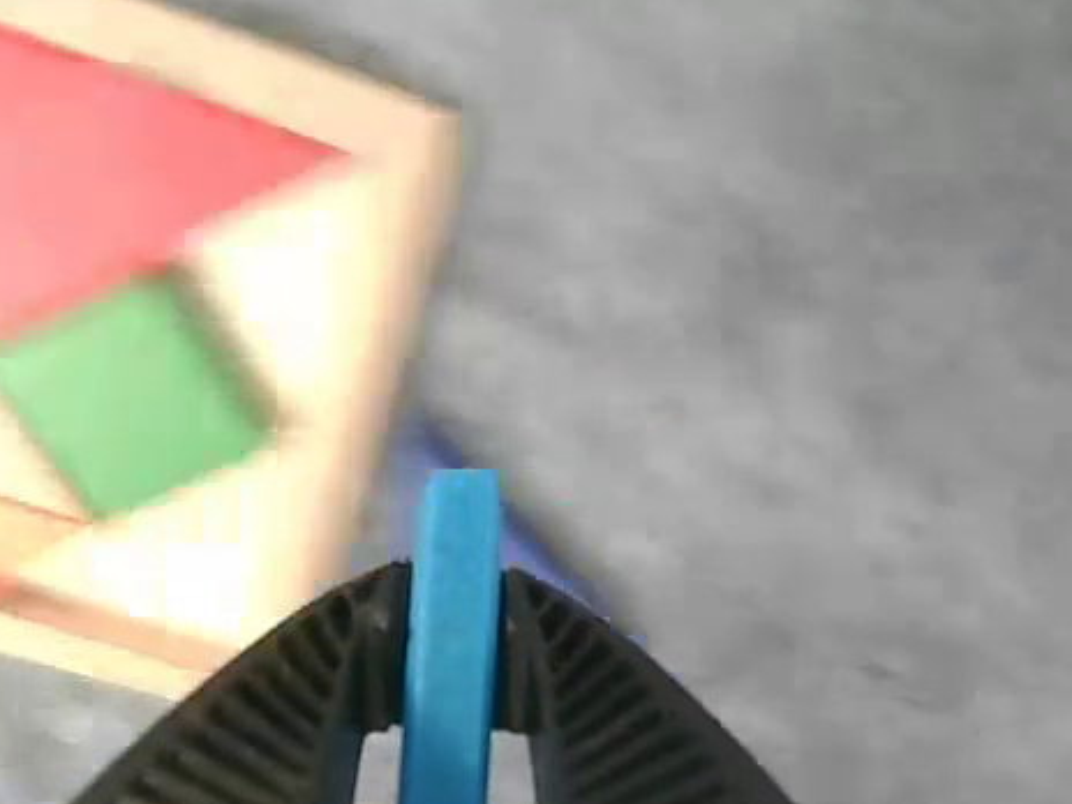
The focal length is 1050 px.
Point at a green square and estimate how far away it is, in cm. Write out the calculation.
Position in the image: (125, 391)
Opposite edges: (74, 312), (181, 484)
Span in the image = √((181 - 74)² + (484 - 312)²) = 203 px
Physical span ≈ 3.4 cm
Distance from the camera = focal length × physical span / span in the image = 1050 × 3.4 / 203 = 17.6 cm
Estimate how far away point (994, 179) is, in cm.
16.8
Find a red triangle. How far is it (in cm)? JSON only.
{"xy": [49, 176], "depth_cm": 15.9}
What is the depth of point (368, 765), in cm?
21.8
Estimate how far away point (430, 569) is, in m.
0.114
